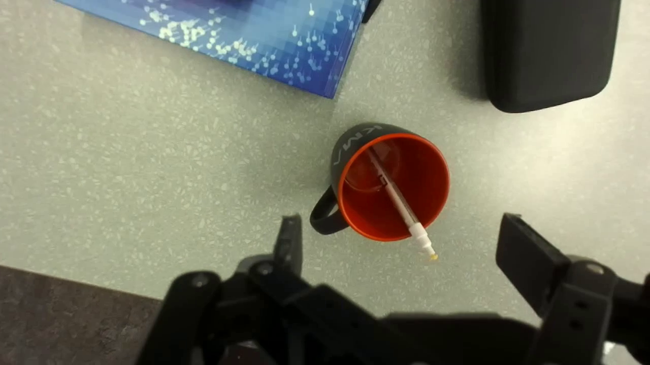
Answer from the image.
Relative to the camera, the desk seen at <177, 177> sits at a depth of 34 cm.
Looking through the camera, the cup seen at <367, 206> is about 35 cm away.
The surface at <99, 312> sits 119 cm from the camera.
From the lens, the surface at <464, 215> is about 40 cm away.
The estimated depth of the surface at <574, 245> from the camera is 44 cm.
The distance between the lens and the surface at <136, 39> is 30 cm.
The Euclidean distance from the surface at <350, 87> to the desk seen at <177, 177> measures 18 cm.
